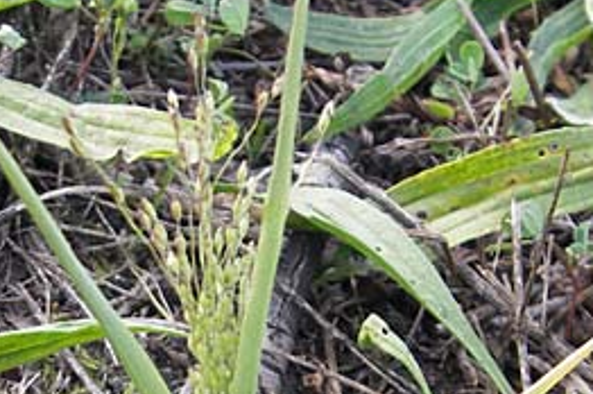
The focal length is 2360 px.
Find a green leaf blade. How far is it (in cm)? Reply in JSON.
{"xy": [394, 261], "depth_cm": 55.1}
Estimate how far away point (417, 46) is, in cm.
62.7
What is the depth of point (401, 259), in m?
0.552
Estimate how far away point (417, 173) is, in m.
0.608
